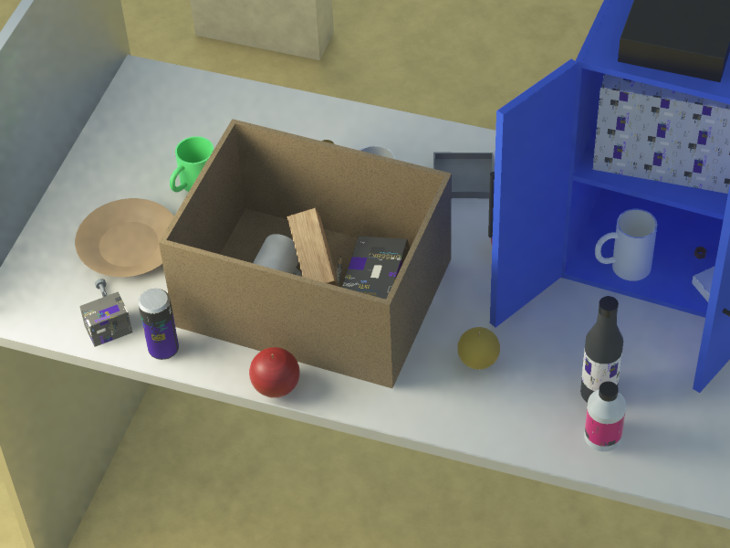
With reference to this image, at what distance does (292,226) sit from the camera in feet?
9.826

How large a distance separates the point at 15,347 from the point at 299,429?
1.034 metres

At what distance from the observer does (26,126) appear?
3.095m

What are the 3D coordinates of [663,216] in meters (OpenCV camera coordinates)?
(0.533, -0.103, 3.130)

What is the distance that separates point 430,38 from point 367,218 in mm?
1756

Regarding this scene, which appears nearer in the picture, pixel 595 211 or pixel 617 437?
pixel 617 437

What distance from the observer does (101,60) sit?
3352 mm

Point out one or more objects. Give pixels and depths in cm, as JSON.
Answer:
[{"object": "bottle", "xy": [605, 417], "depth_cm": 275.5}, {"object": "mug", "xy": [190, 161], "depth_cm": 324.5}]

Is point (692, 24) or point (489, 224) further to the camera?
point (489, 224)

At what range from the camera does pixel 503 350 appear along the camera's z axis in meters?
2.963

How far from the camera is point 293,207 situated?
313.6 centimetres

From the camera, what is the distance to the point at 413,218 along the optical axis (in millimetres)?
3037

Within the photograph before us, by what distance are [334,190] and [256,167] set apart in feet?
0.481

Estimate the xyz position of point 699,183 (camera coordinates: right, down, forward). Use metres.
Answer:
(0.538, -0.146, 2.822)

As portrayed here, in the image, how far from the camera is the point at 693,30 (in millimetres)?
2635

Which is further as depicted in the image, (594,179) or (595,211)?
(595,211)

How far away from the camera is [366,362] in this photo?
2.889 metres

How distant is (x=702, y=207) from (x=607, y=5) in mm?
356
